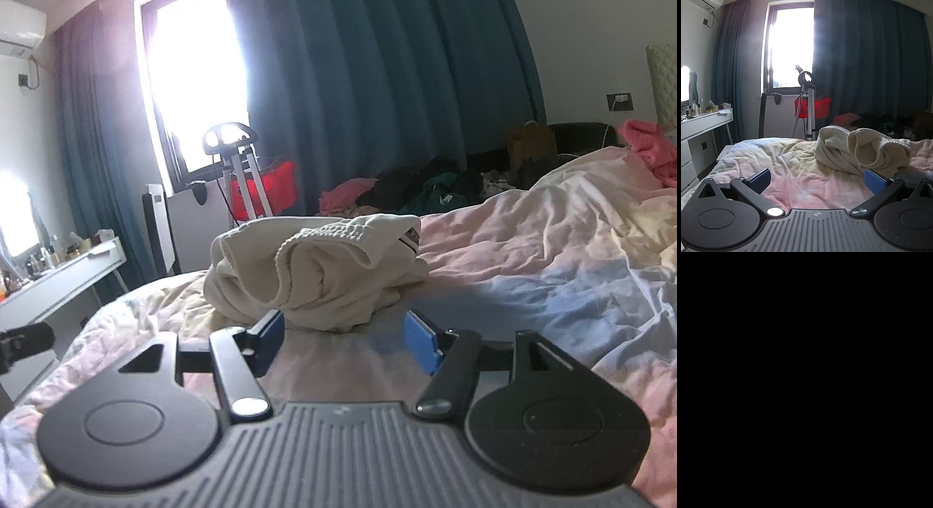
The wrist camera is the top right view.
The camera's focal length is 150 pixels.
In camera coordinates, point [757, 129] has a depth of 192 cm.
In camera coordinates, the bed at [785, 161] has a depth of 53 cm.
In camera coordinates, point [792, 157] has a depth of 56 cm.
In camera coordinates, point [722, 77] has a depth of 181 cm.
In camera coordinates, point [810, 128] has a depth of 127 cm.
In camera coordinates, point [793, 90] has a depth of 184 cm.
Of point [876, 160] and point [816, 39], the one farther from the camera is point [816, 39].
